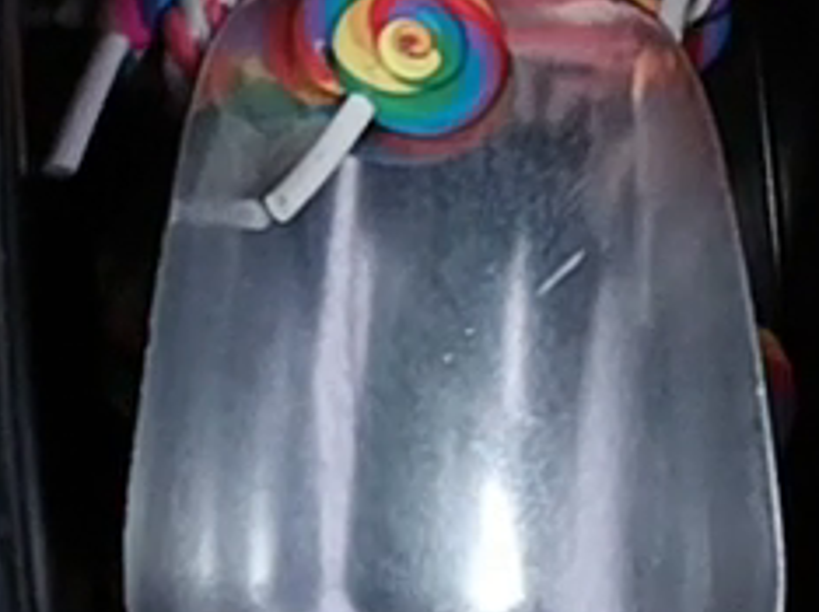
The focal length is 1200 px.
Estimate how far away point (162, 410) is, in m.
0.102
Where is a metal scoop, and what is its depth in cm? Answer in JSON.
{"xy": [460, 522], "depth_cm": 10.2}
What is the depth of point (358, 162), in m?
0.111
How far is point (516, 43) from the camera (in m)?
0.116
